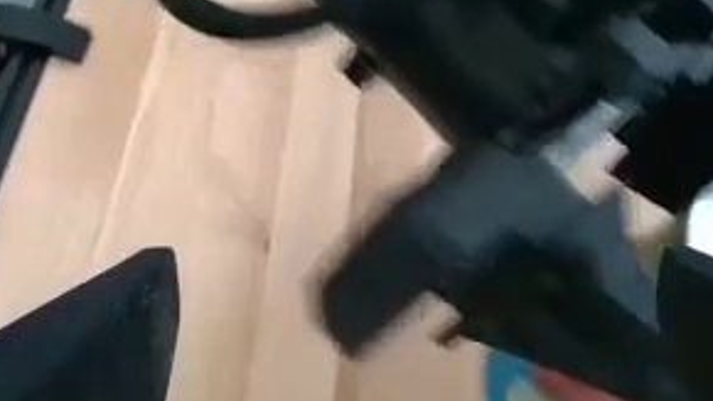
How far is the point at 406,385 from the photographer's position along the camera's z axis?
1.467ft

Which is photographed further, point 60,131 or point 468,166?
point 60,131

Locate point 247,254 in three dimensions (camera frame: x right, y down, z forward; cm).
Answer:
(-6.2, 3.0, 45.5)

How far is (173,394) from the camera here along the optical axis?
405 millimetres

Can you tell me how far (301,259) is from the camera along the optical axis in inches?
18.27

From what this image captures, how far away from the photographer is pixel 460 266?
0.151 m

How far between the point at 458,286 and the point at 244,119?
365mm

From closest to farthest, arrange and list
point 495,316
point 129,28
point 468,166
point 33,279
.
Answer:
point 468,166 → point 495,316 → point 33,279 → point 129,28

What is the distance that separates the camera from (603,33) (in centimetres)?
19.8

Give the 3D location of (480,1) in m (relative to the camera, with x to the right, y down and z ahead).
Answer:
(0.031, -0.050, 0.200)

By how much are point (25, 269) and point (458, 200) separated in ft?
1.053

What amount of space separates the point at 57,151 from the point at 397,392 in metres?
0.231

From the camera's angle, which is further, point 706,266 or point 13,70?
point 13,70

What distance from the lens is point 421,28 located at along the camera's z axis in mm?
201

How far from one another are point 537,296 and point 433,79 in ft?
0.196

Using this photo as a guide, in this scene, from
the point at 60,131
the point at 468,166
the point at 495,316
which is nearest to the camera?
the point at 468,166

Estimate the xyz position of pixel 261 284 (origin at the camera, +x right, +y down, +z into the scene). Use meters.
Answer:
(-0.052, 0.046, 0.450)

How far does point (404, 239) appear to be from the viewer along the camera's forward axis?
0.508ft

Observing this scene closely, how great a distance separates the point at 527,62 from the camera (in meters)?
0.197

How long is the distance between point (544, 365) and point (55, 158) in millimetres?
332

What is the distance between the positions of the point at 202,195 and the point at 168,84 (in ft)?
0.263

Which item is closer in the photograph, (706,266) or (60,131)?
(706,266)

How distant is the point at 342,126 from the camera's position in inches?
20.59
